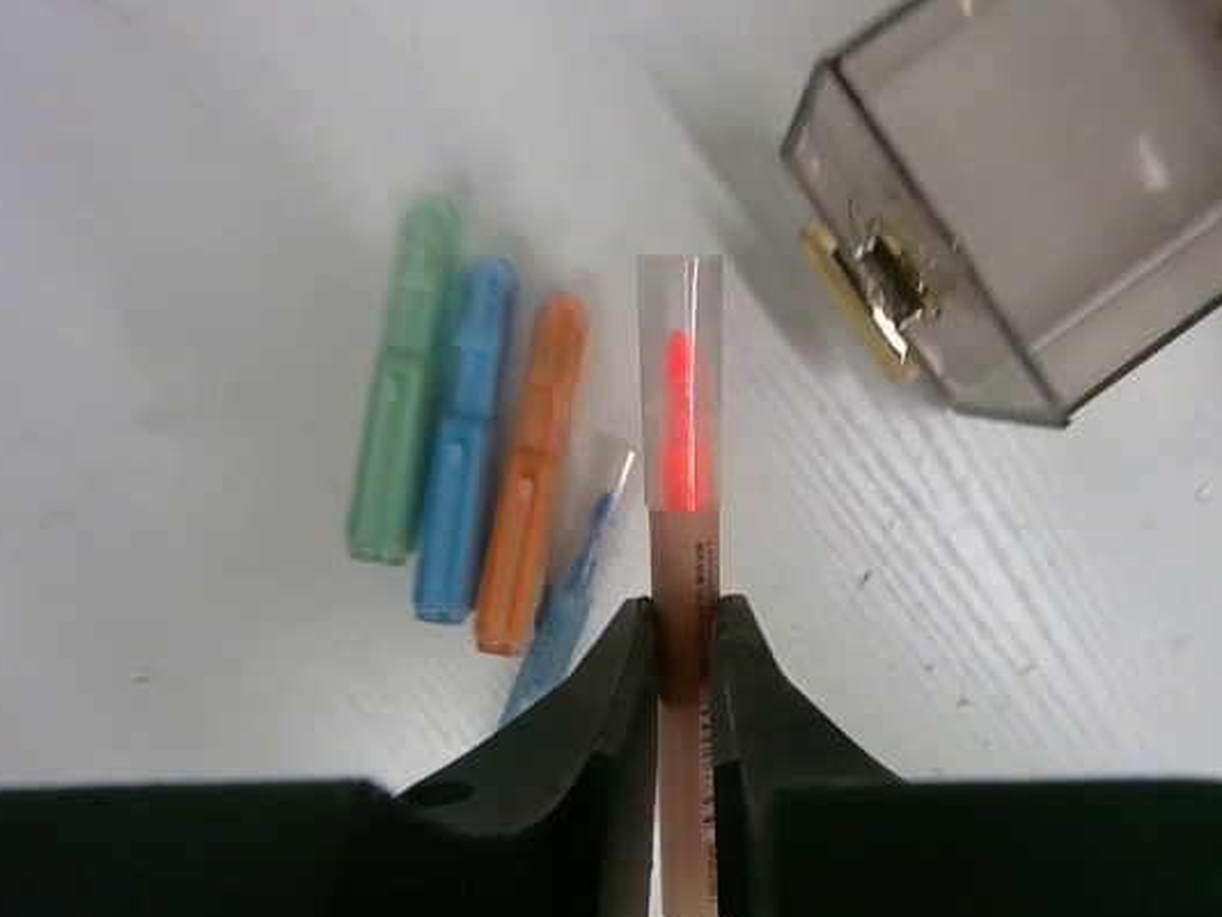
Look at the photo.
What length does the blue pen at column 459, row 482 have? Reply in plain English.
Approximately 8.4 centimetres.

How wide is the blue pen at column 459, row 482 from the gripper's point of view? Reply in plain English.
Somewhere near 1.3 centimetres.

